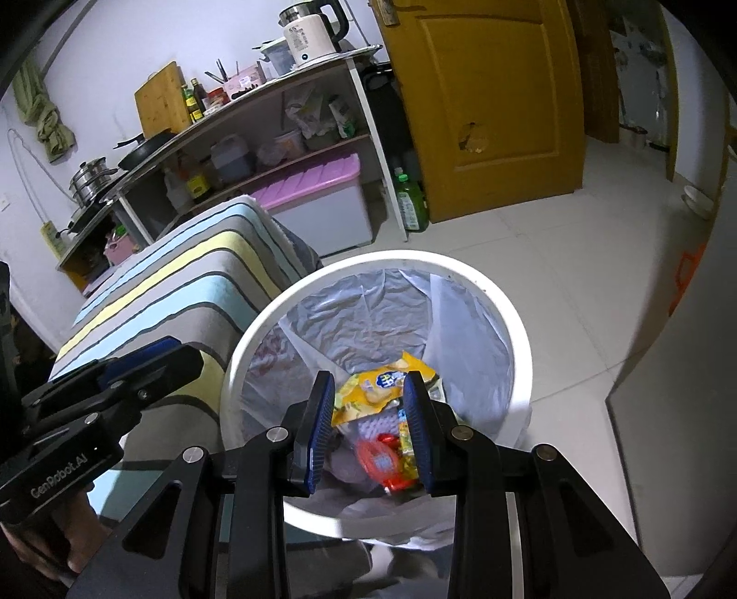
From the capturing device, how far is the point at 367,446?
10.34 inches

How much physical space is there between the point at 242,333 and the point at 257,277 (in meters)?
0.109

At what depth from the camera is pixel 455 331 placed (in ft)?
0.843

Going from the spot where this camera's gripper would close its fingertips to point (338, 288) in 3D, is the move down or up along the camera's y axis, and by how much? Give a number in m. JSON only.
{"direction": "up", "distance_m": 0.058}

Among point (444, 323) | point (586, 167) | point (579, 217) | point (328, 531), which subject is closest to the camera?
point (328, 531)

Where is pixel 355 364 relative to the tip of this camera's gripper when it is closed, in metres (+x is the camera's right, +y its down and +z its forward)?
(-0.015, 0.034, 0.229)

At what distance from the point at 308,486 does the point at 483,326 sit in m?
0.194

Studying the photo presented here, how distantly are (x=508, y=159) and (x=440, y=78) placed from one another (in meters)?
0.425

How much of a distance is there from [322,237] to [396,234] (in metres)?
0.298

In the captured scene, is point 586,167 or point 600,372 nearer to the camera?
point 600,372

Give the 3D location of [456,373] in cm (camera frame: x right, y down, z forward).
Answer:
(9.3, 6.6, 27.6)

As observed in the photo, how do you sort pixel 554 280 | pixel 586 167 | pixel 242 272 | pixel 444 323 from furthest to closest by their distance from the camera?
pixel 586 167
pixel 554 280
pixel 242 272
pixel 444 323

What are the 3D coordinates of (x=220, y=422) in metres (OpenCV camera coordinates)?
(-0.111, 0.086, 0.183)

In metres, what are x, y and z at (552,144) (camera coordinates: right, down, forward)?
(0.783, -0.695, 0.852)

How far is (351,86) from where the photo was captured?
93.4 cm

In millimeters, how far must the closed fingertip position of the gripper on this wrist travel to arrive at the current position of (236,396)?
142

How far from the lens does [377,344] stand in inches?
13.83

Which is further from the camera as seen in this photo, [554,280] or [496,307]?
[554,280]

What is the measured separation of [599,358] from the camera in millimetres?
549

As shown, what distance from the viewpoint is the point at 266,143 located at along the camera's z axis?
3.344 ft

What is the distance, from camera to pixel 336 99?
91.4 cm

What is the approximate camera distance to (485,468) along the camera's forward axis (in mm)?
63

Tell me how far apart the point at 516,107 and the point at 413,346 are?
1032 mm

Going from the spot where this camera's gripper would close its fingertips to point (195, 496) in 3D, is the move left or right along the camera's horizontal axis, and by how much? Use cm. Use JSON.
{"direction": "left", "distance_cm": 4.3}

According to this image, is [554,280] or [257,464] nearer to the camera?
[257,464]

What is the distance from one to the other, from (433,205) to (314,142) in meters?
0.549

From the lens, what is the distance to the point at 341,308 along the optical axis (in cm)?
30.6
